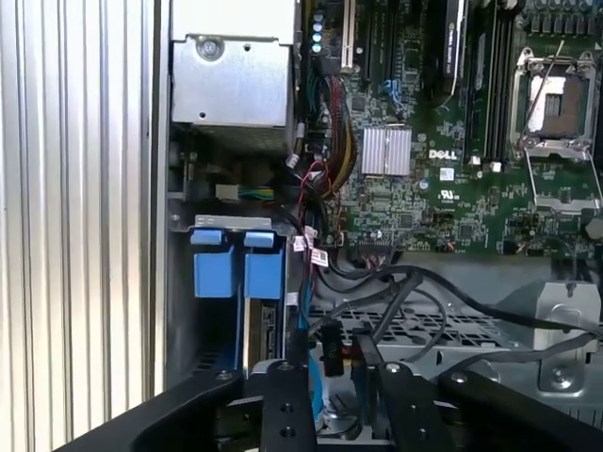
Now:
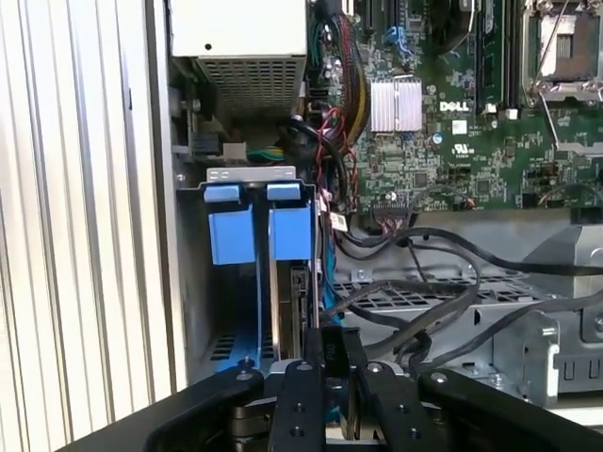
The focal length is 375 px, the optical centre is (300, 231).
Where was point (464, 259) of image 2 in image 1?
[444, 297]
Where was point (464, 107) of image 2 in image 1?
[453, 156]
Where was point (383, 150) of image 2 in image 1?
[373, 190]
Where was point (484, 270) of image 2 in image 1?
[463, 309]
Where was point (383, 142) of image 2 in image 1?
[373, 183]
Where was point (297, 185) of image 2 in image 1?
[271, 235]
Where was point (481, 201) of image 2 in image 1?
[463, 244]
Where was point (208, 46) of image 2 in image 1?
[202, 114]
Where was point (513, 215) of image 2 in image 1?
[495, 258]
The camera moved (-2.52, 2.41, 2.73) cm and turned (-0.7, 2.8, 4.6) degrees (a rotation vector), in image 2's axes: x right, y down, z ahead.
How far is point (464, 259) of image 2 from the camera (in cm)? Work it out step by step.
Same point in image 1: (444, 297)
Lens distortion: small
With the camera's turn undone = (444, 297) rotated by (0.7, -2.8, -4.6) degrees = (428, 280)
Disparity in x = 428 - 464 = -36 px
Pixels from centre = 428 - 300 = 128 px
Depth = (focal length * move right - pixels from centre * move ahead) / disparity = (375 * (-2.52) - 128 * 2.73) / (-36) = (-945 - 349.44) / (-36) = -1294.44 / (-36) = 36.0 cm
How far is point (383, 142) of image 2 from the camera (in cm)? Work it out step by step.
Same point in image 1: (373, 183)
Lens distortion: small
With the camera's turn undone = (373, 183) rotated by (0.7, -2.8, -4.6) degrees = (350, 174)
Disparity in x = 350 - 383 = -33 px
Pixels from centre = 350 - 300 = 50 px
Depth = (focal length * move right - pixels from centre * move ahead) / disparity = (375 * (-2.52) - 50 * 2.73) / (-33) = (-945 - 136.5) / (-33) = -1081.5 / (-33) = 32.8 cm
